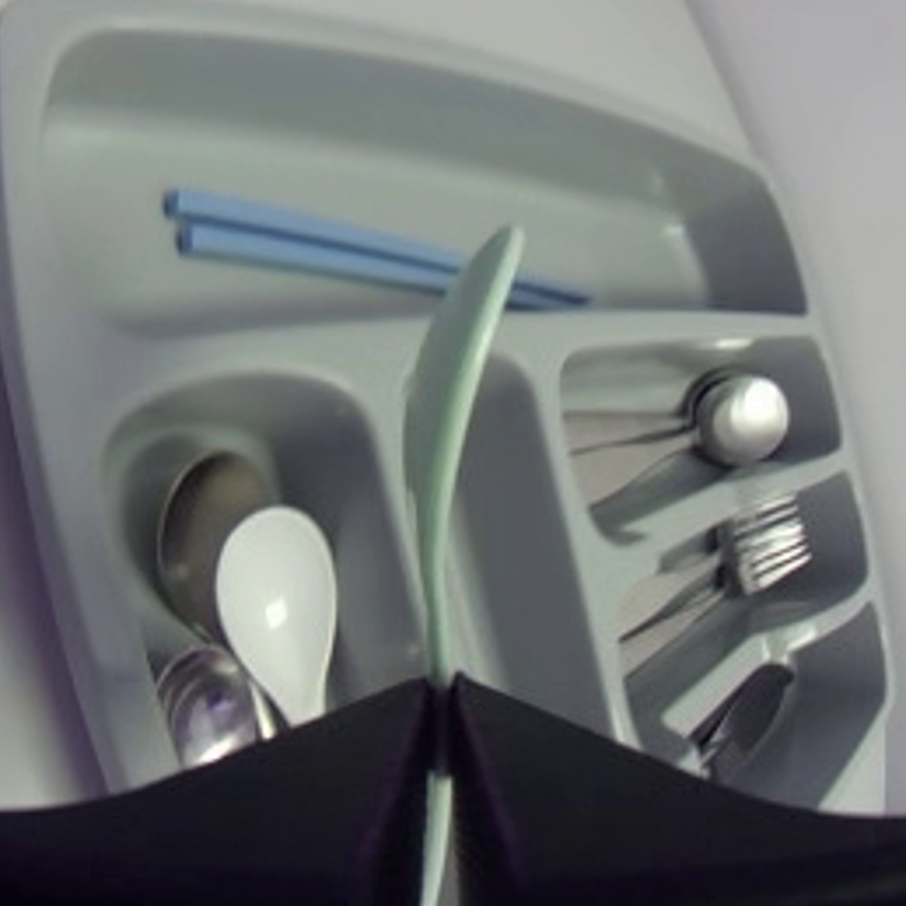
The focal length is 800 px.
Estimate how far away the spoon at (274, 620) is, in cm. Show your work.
Real size ~ 4.2 cm
Edges: (274, 508), (274, 701)
Size in the image = 701 - 508 = 193 px
Distance = focal length * real size / size in the image = 800 * 4.2 / 193 = 17.4 cm
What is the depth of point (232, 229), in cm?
18.8
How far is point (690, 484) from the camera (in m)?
0.320
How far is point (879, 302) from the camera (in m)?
0.532
